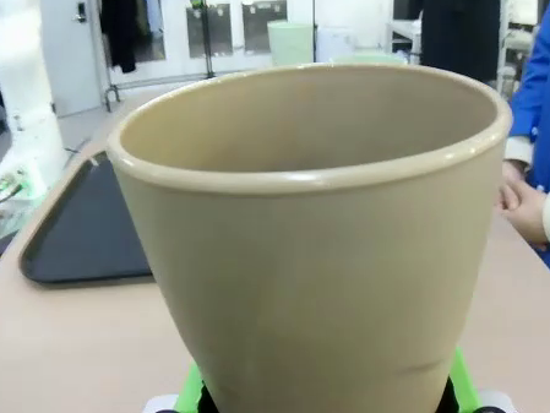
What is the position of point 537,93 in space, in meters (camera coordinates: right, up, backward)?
(0.426, 0.193, -0.628)

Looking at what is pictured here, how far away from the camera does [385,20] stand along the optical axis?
13.137ft

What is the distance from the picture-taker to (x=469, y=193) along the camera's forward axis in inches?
2.43

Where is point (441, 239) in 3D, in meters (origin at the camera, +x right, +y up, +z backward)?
(0.025, -0.005, -0.063)

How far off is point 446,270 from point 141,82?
14.228ft

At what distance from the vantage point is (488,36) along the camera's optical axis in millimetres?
1939

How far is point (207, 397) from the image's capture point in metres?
0.110

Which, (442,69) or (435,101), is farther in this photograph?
(442,69)

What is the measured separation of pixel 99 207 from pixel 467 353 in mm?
446

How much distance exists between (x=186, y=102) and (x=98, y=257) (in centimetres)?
37.0

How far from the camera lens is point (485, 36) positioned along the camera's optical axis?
193.7cm

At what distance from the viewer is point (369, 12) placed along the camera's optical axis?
3953 millimetres

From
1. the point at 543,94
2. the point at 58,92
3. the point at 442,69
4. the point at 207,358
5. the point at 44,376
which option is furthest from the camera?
the point at 58,92

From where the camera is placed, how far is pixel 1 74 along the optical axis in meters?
0.747

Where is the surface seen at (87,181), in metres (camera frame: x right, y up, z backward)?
(-0.272, 0.037, -0.605)

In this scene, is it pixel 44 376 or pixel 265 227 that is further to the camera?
pixel 44 376

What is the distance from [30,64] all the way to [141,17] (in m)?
3.290

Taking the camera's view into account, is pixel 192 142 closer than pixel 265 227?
No

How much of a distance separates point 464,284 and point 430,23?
2314 mm

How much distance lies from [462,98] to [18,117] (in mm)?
954

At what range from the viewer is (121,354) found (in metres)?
0.328

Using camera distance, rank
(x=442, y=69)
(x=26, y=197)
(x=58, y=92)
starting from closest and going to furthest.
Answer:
1. (x=26, y=197)
2. (x=442, y=69)
3. (x=58, y=92)

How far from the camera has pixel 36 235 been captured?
1.539 ft
